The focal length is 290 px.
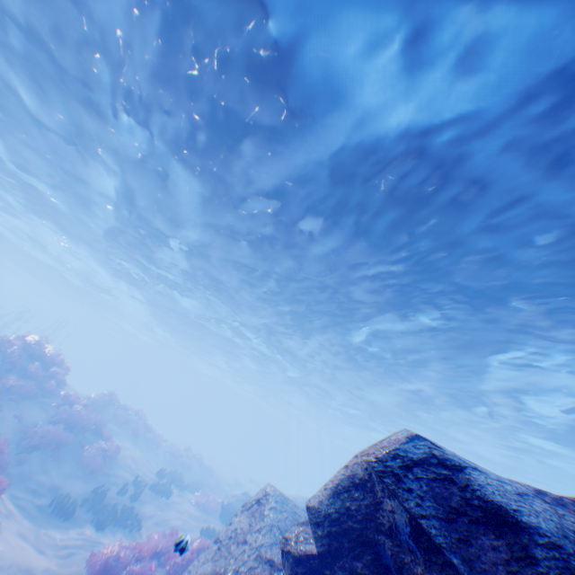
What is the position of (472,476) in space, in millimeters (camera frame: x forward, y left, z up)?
(2760, -1772, -1815)

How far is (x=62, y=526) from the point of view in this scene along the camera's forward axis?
1104 cm

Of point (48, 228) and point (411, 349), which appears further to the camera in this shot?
point (48, 228)

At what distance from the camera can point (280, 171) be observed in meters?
10.6

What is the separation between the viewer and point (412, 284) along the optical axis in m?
12.9

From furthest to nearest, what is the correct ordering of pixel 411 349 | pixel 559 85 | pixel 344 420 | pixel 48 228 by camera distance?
pixel 344 420, pixel 48 228, pixel 411 349, pixel 559 85

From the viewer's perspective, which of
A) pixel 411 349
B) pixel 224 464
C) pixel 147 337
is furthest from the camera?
pixel 147 337

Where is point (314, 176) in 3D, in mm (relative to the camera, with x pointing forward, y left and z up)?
(10234, -943, 3950)

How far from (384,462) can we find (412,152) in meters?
8.16

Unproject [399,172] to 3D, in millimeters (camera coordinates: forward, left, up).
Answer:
(8891, -3459, 3542)

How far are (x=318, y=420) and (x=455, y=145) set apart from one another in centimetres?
5849

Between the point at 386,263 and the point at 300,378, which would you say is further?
the point at 300,378

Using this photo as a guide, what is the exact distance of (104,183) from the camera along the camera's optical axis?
52.9 feet

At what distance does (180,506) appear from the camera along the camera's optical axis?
55.8 ft

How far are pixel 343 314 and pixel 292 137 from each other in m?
11.1

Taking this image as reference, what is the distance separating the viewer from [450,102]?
274 inches

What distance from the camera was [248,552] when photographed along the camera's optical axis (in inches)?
257

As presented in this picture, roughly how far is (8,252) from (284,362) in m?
43.7

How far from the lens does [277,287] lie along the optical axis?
1820cm

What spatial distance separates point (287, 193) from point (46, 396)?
16314 millimetres

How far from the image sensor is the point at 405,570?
2875mm

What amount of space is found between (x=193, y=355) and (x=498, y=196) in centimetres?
5148

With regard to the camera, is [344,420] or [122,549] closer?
[122,549]
